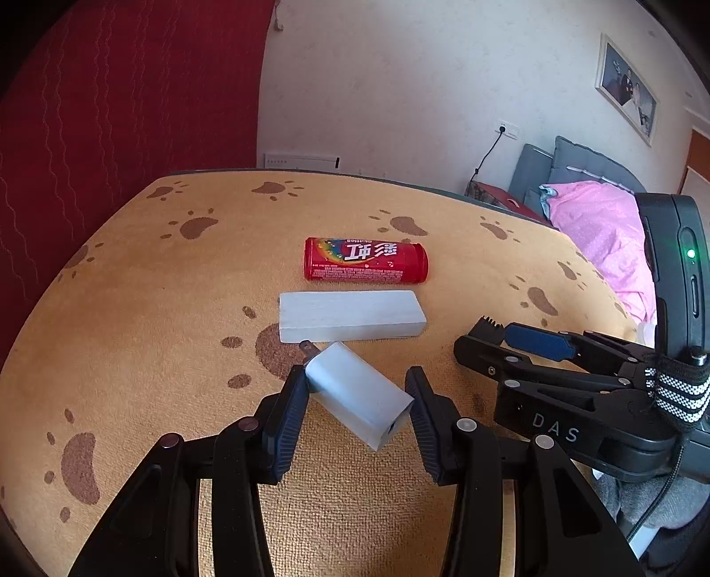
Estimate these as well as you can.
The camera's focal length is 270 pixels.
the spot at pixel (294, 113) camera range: 113.5 cm
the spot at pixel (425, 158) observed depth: 134.7 cm
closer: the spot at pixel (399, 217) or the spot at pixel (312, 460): the spot at pixel (312, 460)
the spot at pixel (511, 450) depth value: 6.5 cm
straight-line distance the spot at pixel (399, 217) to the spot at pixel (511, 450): 27.5 cm
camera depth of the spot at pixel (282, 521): 8.8 cm
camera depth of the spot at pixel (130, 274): 17.4 cm
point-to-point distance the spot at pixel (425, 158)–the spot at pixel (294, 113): 75.2 cm
